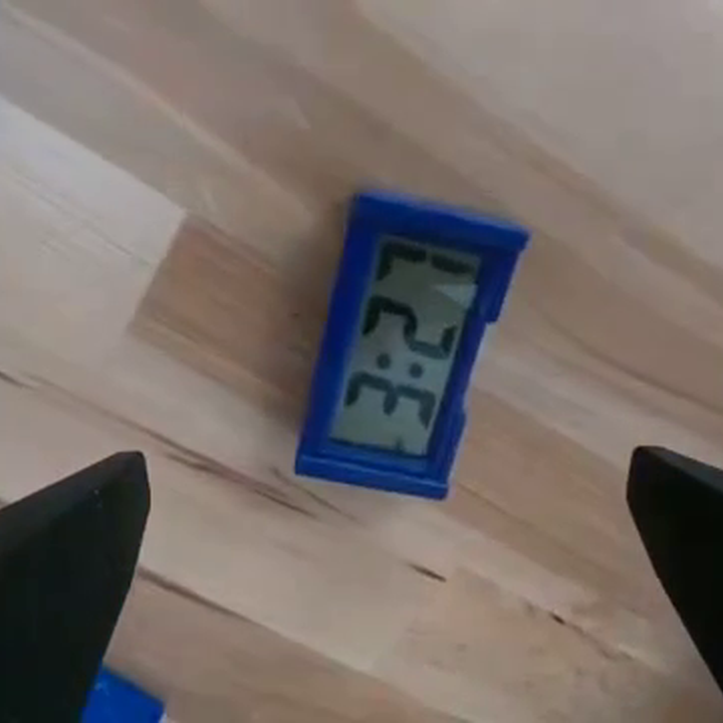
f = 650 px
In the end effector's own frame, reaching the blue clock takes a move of 0.2in to the right, 0.1in up and 1.7in forward.
